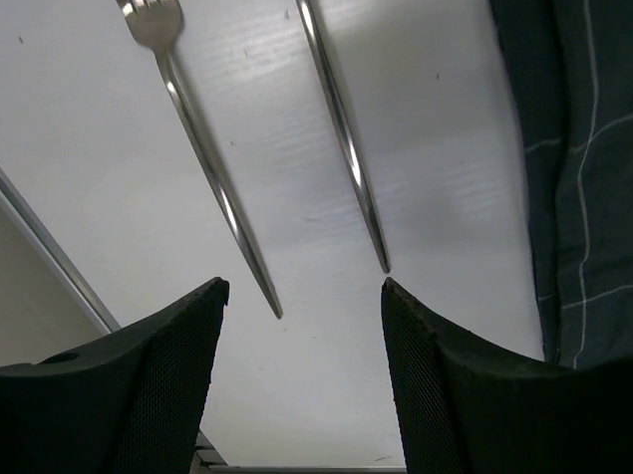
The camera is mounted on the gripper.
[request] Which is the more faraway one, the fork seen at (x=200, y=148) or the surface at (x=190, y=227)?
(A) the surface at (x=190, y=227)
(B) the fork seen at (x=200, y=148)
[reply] (A) the surface at (x=190, y=227)
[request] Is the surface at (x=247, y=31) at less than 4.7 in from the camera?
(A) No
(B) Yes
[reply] (A) No
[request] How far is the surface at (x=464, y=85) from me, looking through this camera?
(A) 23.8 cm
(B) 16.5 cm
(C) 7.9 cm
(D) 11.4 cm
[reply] (B) 16.5 cm
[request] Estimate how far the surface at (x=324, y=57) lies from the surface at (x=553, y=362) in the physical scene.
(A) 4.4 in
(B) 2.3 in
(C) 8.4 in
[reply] (C) 8.4 in
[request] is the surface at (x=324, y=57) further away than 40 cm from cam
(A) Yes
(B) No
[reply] (B) No
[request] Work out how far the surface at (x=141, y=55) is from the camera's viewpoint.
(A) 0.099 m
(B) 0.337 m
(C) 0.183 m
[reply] (C) 0.183 m
